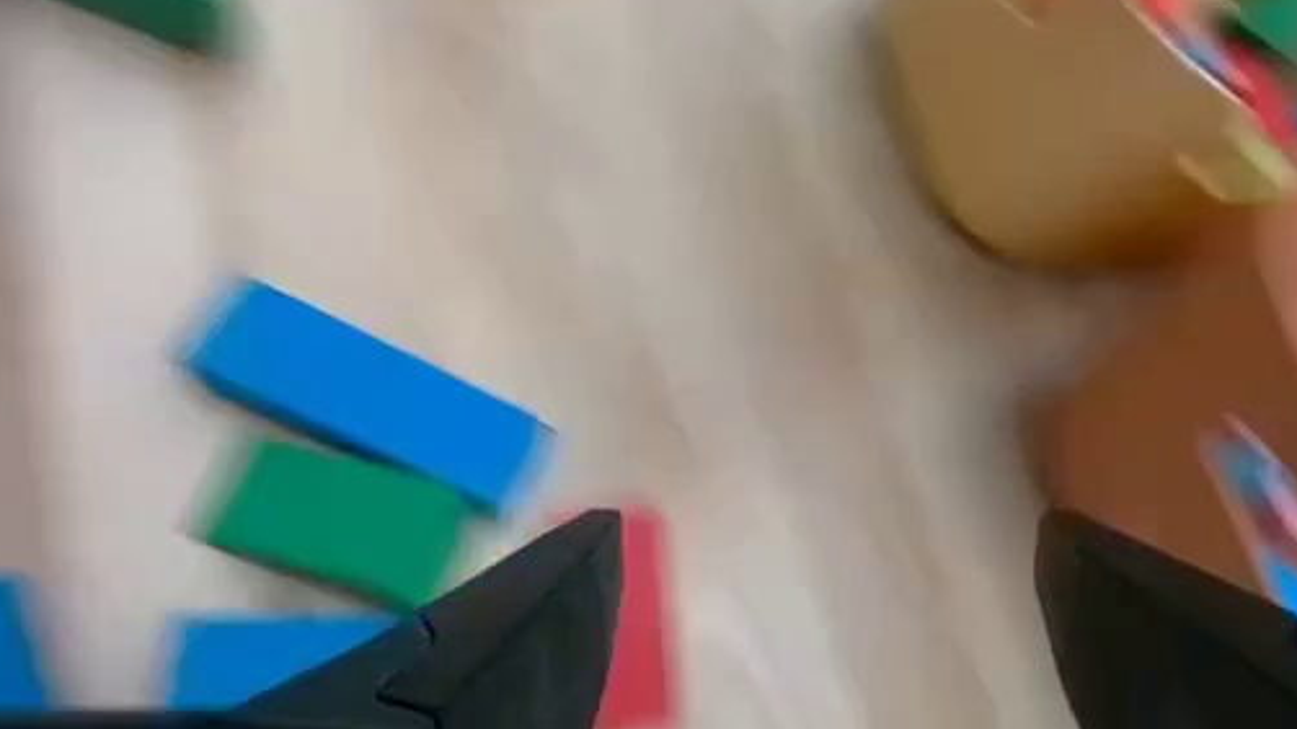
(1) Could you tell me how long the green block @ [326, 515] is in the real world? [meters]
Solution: about 0.056 meters
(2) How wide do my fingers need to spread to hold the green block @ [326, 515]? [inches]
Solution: about 1.2 inches
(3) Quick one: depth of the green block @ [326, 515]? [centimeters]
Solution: about 20.5 centimeters
